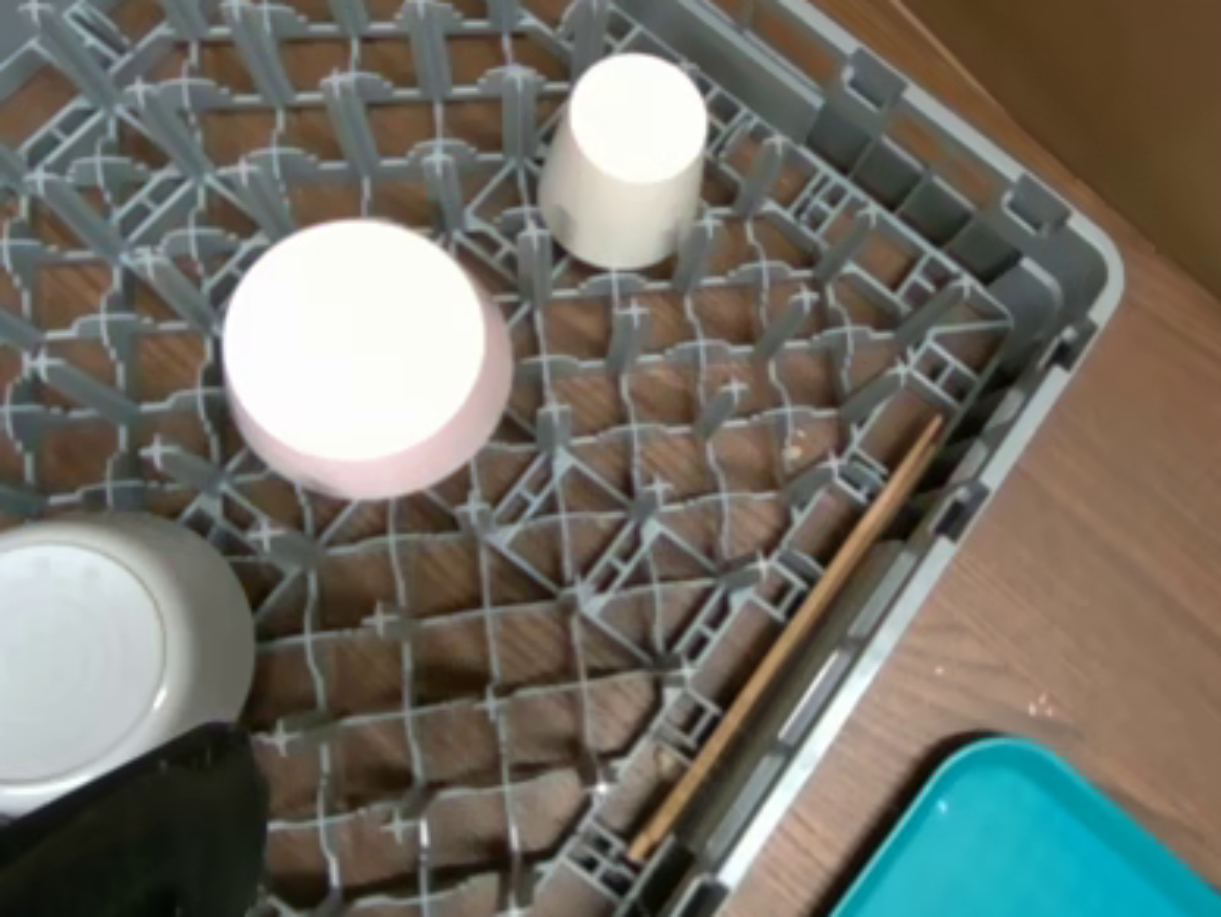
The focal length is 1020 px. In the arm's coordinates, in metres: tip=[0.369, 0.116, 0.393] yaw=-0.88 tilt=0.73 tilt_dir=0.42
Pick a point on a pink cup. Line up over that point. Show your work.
Pink cup: pixel (365, 334)
Spot straight below the gripper: (551, 690)
Offset right in the image ≈ -0.082 m
Offset up in the image ≈ 0.136 m
Image right, in the arm's axes = (cos(yaw), sin(yaw)) = (cos(-0.88), sin(-0.88)) = (0.637, -0.771)
Image up, in the arm's axes = (-sin(yaw), cos(yaw)) = (0.771, 0.637)
Move = offset right * image right + offset up * image up = -0.082 * (0.637, -0.771) + 0.136 * (0.771, 0.637) = (0.053, 0.150) m
Goal = tip + move = (0.369, 0.116) + (0.053, 0.150) = (0.422, 0.266) m
Distance to move = sqrt(0.053^2 + 0.150^2) = 0.159 m
Lined up to begin with (within 0.02 m)? 0.159 >= 0.02, so no
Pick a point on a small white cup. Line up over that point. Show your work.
Small white cup: pixel (73, 648)
Spot straight below the gripper: (551, 690)
Offset right in the image ≈ -0.168 m
Offset up in the image ≈ 0.015 m
Image right, in the arm's axes = (cos(yaw), sin(yaw)) = (cos(-0.88), sin(-0.88)) = (0.637, -0.771)
Image up, in the arm's axes = (-sin(yaw), cos(yaw)) = (0.771, 0.637)
Move = offset right * image right + offset up * image up = -0.168 * (0.637, -0.771) + 0.015 * (0.771, 0.637) = (-0.095, 0.139) m
Goal = tip + move = (0.369, 0.116) + (-0.095, 0.139) = (0.274, 0.255) m
Distance to move = sqrt((-0.095)^2 + 0.139^2) = 0.168 m
Lined up to begin with (within 0.02 m)? 0.168 >= 0.02, so no
